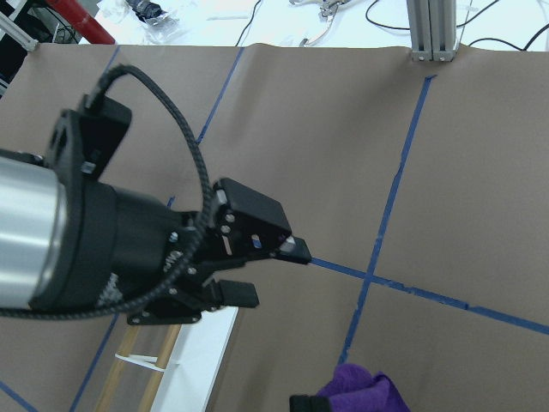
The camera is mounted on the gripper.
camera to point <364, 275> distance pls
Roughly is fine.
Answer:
0.56 m
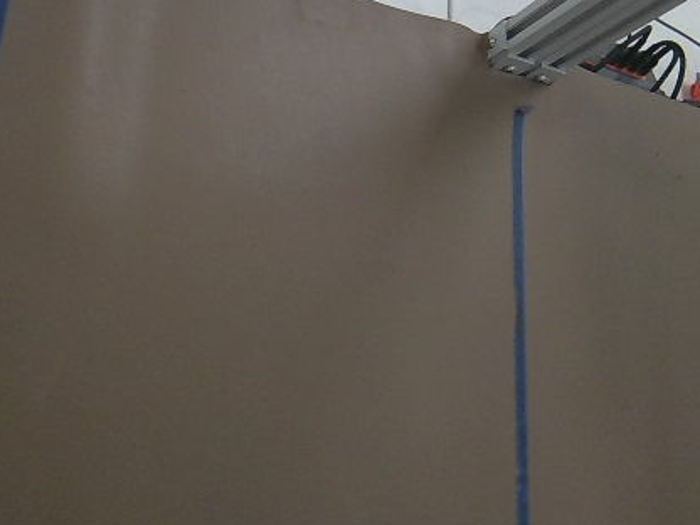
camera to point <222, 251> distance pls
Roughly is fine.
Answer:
0.49 m
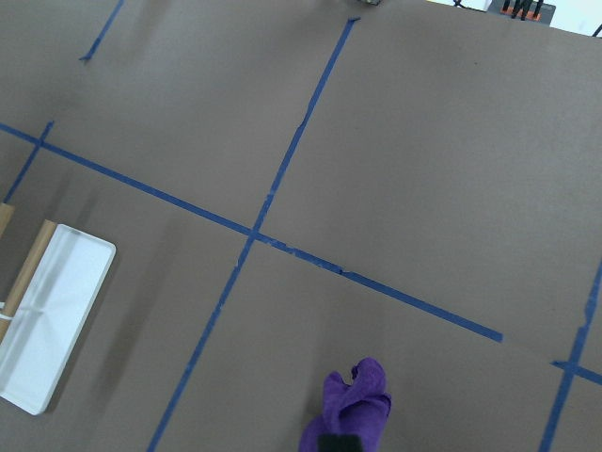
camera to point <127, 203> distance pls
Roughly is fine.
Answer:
0.63 m
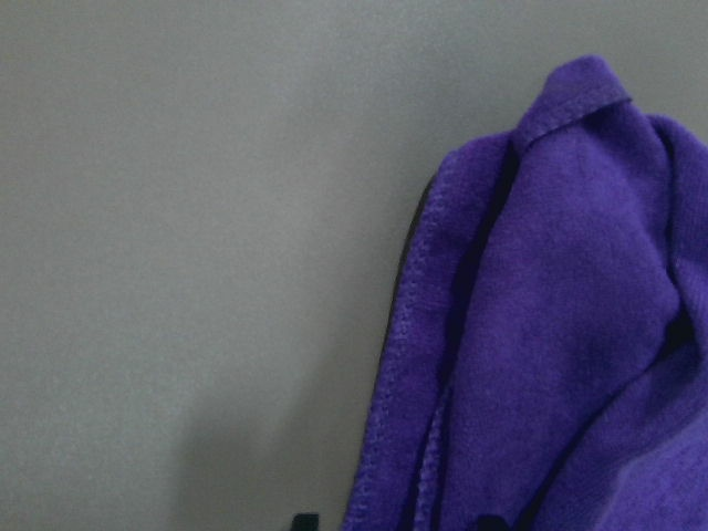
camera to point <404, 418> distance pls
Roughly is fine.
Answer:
0.16 m
